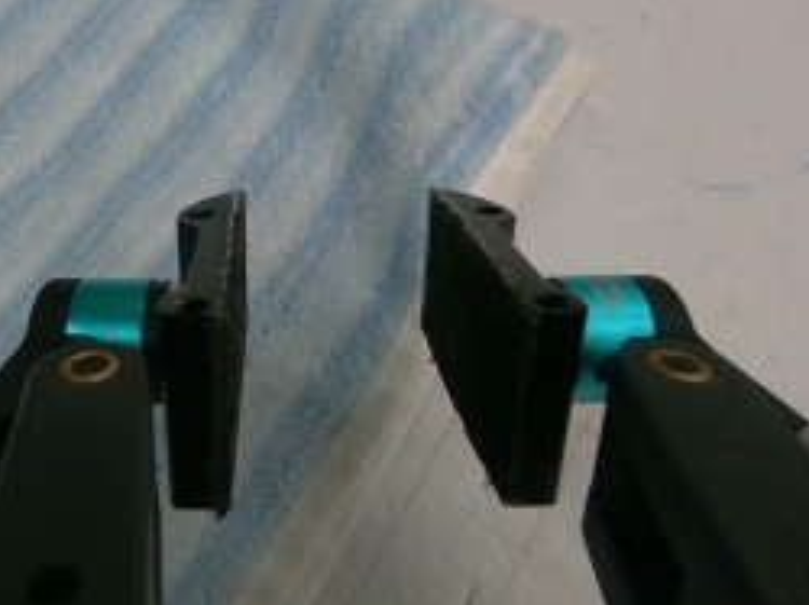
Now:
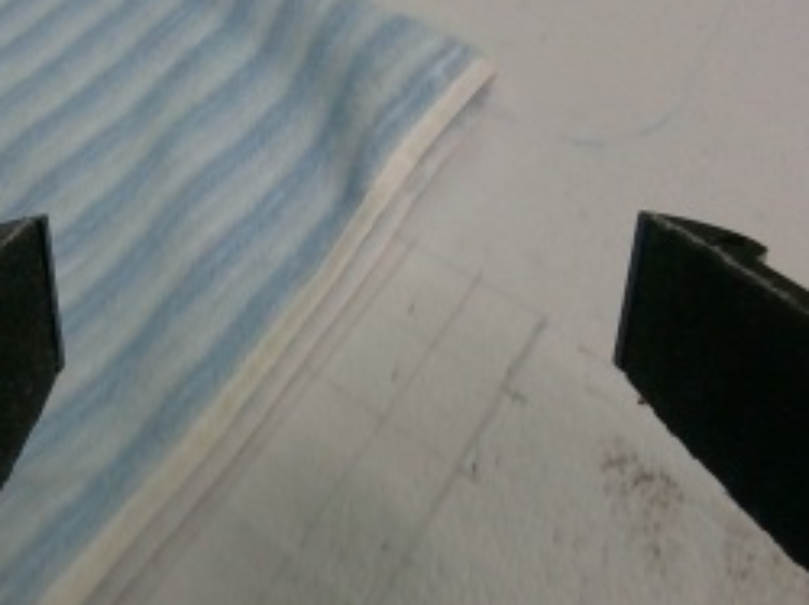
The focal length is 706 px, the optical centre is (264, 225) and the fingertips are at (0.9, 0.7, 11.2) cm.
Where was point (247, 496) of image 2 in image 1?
out of view
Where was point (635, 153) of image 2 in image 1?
[797, 202]
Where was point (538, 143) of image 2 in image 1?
[656, 186]
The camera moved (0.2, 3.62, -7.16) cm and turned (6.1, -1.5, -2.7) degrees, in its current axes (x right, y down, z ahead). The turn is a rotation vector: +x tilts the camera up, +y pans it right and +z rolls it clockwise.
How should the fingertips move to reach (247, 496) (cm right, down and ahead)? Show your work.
Same point in image 1: out of view, so can't triangulate
Depth ≈ 15.9 cm
Right of the camera = (x - centre x) · depth / focal length = (247 - 264) · 15.9 / 706 = -0.4 cm
Down from the camera = (y - centre y) · depth / focal length = (496 - 225) · 15.9 / 706 = 6.1 cm
Offset = (right, down, depth) - fingertips = (-0.4, 6.1, 15.9) - (0.9, 0.7, 11.2) = (-1.3, 5.4, 4.7) cm
Between the fingers? no
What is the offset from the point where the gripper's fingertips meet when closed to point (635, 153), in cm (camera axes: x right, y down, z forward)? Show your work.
Same point in image 1: (797, 202)
Lens distortion: small
Corrected for the turn = (797, 202) rotated by (-6.1, 1.5, 2.7) degrees = (828, 304)
Parallax in x = 828 - 635 = 193 px
Pixels from centre = 828 - 264 = 564 px
Depth = (focal length · move right - pixels from centre · move ahead) / parallax = (706 · 0.2 - 564 · (-7.16)) / 193 = (141.2 - (-4038.24)) / 193 = 4179.44 / 193 = 21.7 cm
Right of the camera = (x - centre x) · depth / focal length = (635 - 264) · 21.7 / 706 = 11.4 cm
Down from the camera = (y - centre y) · depth / focal length = (153 - 225) · 21.7 / 706 = -2.2 cm
Offset = (right, down, depth) - fingertips = (11.4, -2.2, 21.7) - (0.9, 0.7, 11.2) = (10.5, -2.9, 10.5) cm
Between the fingers? no
